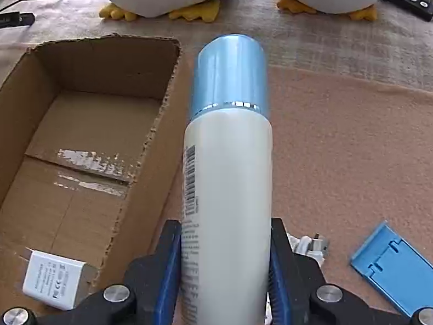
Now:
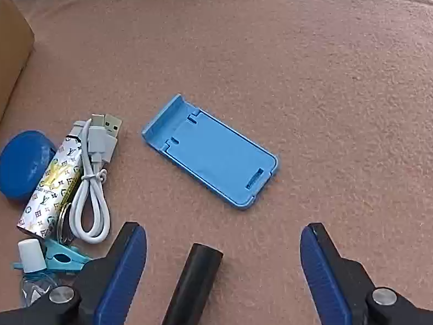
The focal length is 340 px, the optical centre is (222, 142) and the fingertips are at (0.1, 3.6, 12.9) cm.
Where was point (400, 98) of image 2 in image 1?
out of view
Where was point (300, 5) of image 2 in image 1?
out of view
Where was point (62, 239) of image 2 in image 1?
out of view
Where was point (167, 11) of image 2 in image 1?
[357, 111]
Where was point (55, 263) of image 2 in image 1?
out of view
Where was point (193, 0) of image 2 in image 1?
[381, 102]
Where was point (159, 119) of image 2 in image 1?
[367, 244]
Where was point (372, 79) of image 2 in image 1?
out of view
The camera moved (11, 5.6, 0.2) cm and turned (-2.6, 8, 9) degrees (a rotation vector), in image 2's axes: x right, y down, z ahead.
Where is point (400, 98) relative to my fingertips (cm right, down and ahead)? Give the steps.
Same point in image 1: out of view, so can't triangulate
Estimated depth: about 20.1 cm
Right of the camera: about 11.8 cm
Down from the camera: about -2.9 cm
Offset = (right, down, depth) - fingertips = (11.8, -2.9, 20.1) - (0.1, 3.6, 12.9) = (11.7, -6.5, 7.2) cm
Between the fingers? no
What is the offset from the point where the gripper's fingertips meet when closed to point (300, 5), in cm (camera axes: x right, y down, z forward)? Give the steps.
Same point in image 1: out of view, so can't triangulate
Estimated depth: about 24.9 cm
Right of the camera: about 6.2 cm
Down from the camera: about -10.8 cm
Offset = (right, down, depth) - fingertips = (6.2, -10.8, 24.9) - (0.1, 3.6, 12.9) = (6.1, -14.4, 12.0) cm
Between the fingers? no
